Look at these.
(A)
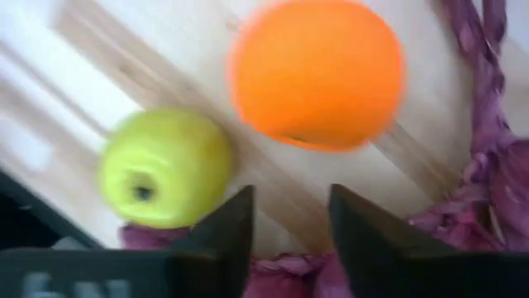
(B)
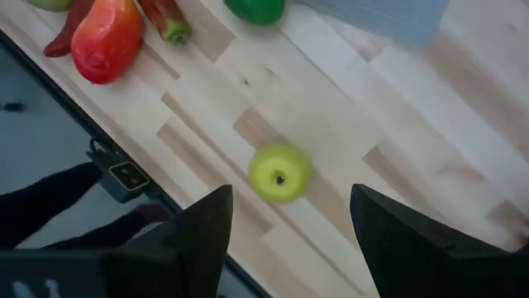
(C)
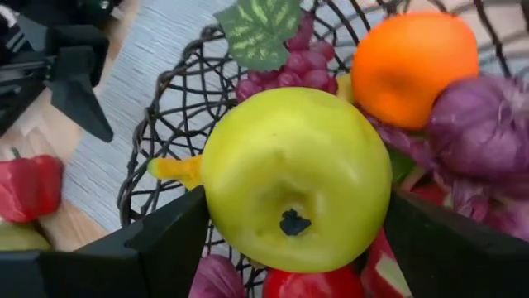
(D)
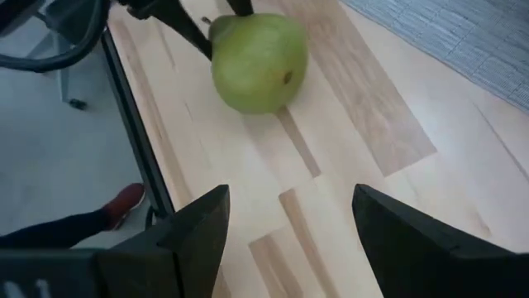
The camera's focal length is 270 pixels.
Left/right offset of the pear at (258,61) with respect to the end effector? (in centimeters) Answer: 1.6 centimeters left
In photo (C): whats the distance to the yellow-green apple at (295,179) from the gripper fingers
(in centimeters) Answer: 2.5 centimeters
